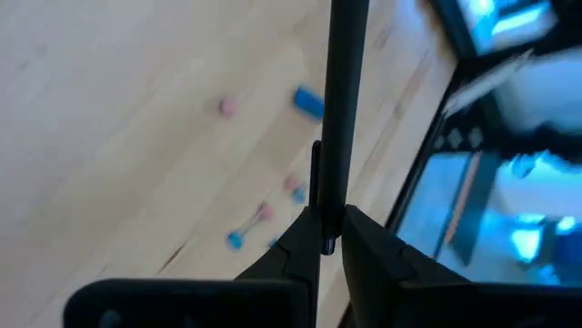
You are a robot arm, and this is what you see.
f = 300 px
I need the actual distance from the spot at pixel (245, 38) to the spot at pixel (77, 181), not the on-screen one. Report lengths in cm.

19.1

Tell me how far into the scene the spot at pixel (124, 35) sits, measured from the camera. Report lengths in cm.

22.4

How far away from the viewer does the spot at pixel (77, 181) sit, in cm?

20.6

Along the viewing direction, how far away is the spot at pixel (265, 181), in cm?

30.3

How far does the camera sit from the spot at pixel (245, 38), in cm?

28.8

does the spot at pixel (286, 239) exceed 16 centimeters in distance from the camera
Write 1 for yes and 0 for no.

0

